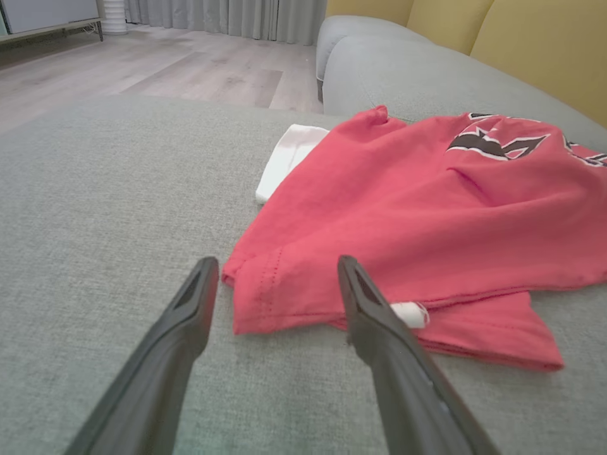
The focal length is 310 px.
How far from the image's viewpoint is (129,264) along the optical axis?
158mm

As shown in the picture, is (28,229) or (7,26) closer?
(28,229)

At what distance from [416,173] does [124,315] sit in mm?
202

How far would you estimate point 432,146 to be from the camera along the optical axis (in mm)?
248

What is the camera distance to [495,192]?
0.197 metres

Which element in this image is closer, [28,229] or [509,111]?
[28,229]

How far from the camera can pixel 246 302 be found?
13.5cm

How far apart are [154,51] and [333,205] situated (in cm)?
256.9

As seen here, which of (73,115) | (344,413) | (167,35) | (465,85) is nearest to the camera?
(344,413)

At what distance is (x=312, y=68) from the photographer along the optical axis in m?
2.328

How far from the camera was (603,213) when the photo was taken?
199mm

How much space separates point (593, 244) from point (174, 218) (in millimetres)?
256

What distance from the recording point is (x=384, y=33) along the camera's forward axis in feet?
4.724

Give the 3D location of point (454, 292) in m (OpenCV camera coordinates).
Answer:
(0.074, 0.032, 0.154)

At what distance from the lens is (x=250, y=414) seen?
0.116 m

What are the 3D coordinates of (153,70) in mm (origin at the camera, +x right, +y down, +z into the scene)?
(-879, -925, 1762)

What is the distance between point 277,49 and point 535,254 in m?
3.041

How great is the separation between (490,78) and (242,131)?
838 mm

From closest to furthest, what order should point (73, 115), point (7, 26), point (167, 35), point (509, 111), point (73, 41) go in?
point (73, 115) → point (509, 111) → point (7, 26) → point (73, 41) → point (167, 35)

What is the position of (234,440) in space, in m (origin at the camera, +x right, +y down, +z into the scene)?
(-0.026, 0.081, 0.110)

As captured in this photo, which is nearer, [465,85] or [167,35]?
[465,85]

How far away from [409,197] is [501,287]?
0.216 ft

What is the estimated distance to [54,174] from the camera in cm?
21.3
